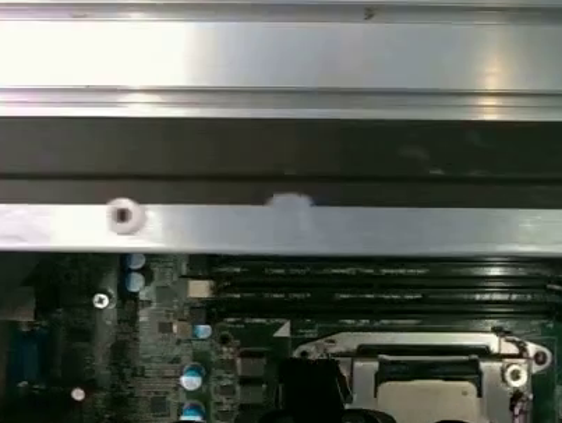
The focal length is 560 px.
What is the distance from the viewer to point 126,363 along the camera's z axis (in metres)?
0.23

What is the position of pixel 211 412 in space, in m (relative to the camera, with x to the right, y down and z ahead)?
(-0.028, 0.080, 0.227)

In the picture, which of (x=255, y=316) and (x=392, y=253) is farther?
(x=255, y=316)

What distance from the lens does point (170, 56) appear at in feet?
0.82

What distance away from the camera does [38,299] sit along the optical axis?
210mm

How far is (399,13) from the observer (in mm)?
252

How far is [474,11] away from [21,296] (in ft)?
0.74

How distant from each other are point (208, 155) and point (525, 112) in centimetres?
22.0

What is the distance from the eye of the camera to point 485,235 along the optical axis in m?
0.08

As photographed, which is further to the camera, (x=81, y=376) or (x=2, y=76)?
(x=2, y=76)

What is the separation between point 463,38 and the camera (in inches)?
9.95

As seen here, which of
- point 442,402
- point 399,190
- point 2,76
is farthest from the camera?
point 2,76

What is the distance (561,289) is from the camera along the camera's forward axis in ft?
0.72

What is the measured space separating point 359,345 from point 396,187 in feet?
0.53

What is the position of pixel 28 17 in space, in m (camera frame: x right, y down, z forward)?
(-0.116, -0.089, 0.246)

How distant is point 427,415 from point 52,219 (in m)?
0.18

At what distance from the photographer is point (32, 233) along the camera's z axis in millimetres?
76

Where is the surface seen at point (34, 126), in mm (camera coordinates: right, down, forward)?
(-34, -12, 75)

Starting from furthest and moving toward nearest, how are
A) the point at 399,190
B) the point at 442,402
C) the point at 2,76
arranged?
the point at 2,76
the point at 442,402
the point at 399,190

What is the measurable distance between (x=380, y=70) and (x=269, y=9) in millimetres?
58

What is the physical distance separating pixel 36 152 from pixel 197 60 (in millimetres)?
186

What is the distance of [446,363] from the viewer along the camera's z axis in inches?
8.79

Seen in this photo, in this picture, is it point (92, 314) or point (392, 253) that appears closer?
point (392, 253)
